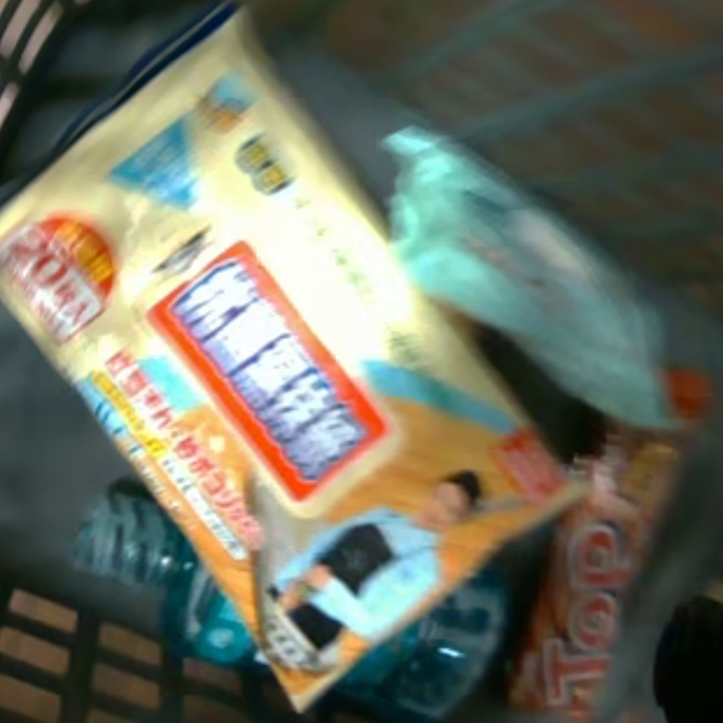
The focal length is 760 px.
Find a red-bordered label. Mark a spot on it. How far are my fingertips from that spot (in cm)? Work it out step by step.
Where the fingertips would meet: at (278, 637), depth: about 9.5 cm
Red-bordered label: at (309, 418), depth: about 25.7 cm
Forward = object depth - fingertip depth = 25.7 - 9.5 = 16.2 cm
Right of the fingertips: about 0.9 cm
Down from the fingertips: about -1.7 cm
Total distance = sqrt(forward^2 + right^2 + down^2) = sqrt(16.2^2 + 0.9^2 + (-1.7)^2) = 16.3 cm
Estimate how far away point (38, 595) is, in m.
0.290
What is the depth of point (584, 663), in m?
0.347
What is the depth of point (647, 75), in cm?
18.1
